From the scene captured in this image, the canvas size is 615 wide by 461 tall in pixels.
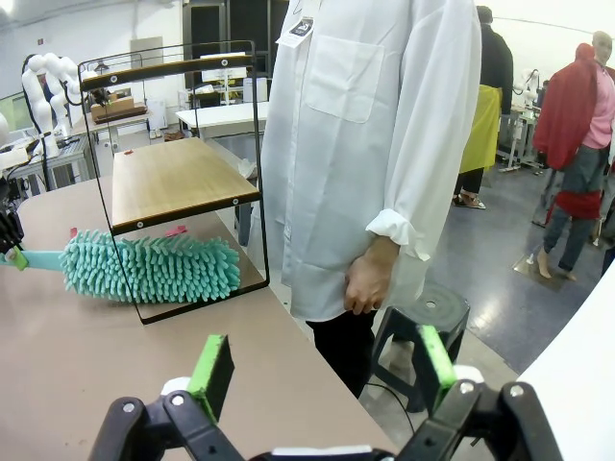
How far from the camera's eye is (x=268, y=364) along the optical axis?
0.412 m

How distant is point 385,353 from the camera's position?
139.2 centimetres

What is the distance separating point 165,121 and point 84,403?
5.752m

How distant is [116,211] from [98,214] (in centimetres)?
46.1

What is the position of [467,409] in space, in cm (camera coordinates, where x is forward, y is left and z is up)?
(8.0, -4.4, -4.6)

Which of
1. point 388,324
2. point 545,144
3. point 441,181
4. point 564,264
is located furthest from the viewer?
point 564,264

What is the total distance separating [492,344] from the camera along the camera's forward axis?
1456 mm

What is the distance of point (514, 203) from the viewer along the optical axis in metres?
2.876

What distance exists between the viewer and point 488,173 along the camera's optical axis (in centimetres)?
360.0

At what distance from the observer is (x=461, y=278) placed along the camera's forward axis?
1.922m

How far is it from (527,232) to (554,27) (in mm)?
3774

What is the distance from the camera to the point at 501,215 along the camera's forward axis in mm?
2646

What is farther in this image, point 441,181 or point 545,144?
point 545,144

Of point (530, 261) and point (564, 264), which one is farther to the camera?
point (530, 261)

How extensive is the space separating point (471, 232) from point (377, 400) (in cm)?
162.6

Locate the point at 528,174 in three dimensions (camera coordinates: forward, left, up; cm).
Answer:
(364.4, -275.4, 82.9)

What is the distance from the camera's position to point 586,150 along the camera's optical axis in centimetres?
145.0

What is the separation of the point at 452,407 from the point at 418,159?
0.492 m

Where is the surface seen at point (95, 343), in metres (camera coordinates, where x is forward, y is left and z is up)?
(0.420, 0.307, -0.148)

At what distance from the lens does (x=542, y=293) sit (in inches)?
68.80

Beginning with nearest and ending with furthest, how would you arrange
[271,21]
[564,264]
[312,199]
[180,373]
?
1. [180,373]
2. [312,199]
3. [564,264]
4. [271,21]

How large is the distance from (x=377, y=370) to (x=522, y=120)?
149.51 inches

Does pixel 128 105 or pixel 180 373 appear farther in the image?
pixel 128 105
